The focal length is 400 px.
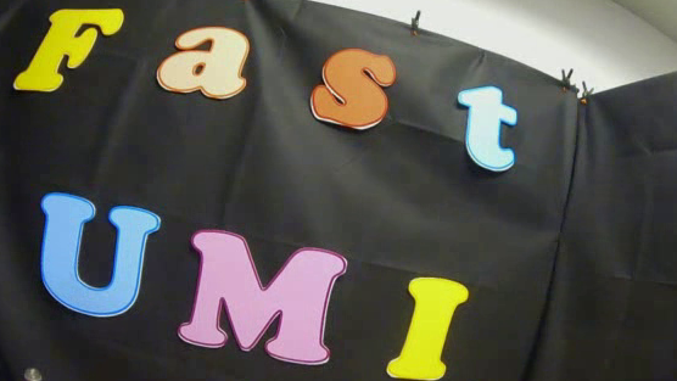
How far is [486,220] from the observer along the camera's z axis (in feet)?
3.132

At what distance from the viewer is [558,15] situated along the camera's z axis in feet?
5.448

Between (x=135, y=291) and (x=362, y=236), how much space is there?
55.7 cm

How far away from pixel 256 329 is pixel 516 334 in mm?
674

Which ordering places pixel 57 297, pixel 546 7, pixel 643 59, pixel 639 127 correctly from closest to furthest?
pixel 57 297, pixel 639 127, pixel 546 7, pixel 643 59

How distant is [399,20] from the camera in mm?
1128

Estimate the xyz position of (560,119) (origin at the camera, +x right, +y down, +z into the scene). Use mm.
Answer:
(696, -269, 1074)

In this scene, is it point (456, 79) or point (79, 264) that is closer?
point (79, 264)

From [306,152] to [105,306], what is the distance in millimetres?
645

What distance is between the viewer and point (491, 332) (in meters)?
0.884

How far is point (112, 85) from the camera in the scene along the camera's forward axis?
84.6 cm

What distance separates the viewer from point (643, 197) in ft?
2.565

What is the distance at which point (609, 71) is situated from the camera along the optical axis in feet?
5.738

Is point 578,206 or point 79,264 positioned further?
point 578,206

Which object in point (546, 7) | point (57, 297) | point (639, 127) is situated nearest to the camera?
point (57, 297)

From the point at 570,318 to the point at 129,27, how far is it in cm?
147.7

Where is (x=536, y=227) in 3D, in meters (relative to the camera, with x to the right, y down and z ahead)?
(0.548, 0.107, 0.978)

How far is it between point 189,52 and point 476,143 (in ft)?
2.653

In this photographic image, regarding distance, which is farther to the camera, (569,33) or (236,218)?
(569,33)

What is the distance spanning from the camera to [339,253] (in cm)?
87.0

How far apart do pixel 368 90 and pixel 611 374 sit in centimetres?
101.2

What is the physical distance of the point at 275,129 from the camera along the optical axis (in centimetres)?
90.6

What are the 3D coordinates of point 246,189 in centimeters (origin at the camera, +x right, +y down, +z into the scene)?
(-21.1, -0.5, 87.7)
